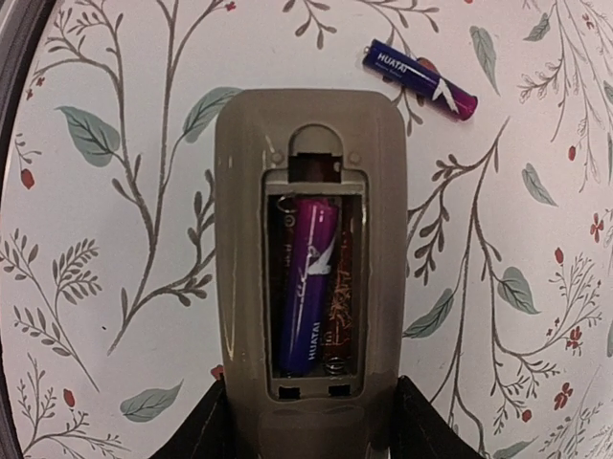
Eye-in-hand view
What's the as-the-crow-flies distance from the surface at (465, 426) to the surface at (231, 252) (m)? 0.128 m
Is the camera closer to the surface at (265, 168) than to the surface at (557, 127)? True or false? True
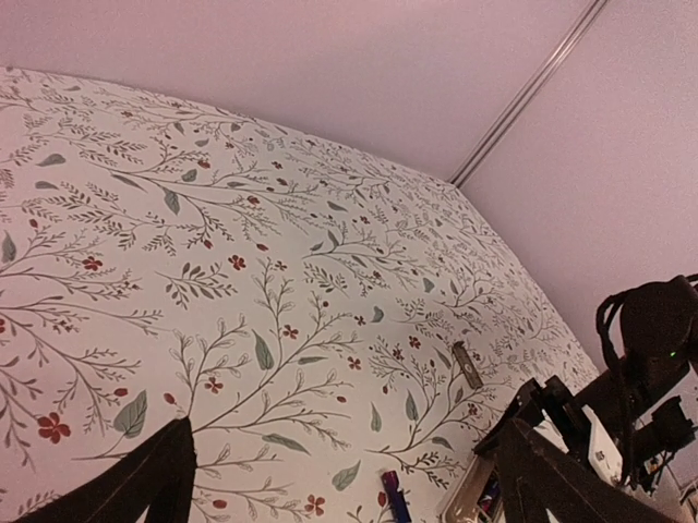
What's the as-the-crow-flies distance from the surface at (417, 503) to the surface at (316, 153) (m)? 0.518 m
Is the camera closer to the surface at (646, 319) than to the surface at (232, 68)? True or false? True
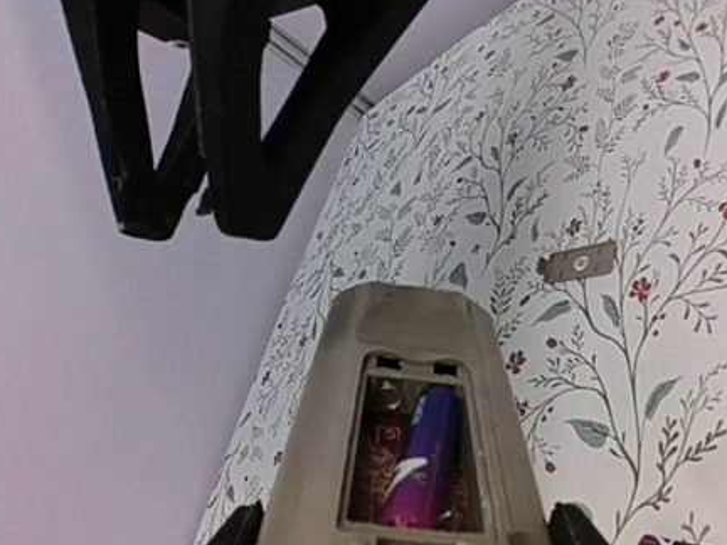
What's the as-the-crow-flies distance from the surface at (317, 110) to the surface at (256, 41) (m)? 0.027 m
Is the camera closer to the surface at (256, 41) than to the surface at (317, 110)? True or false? True
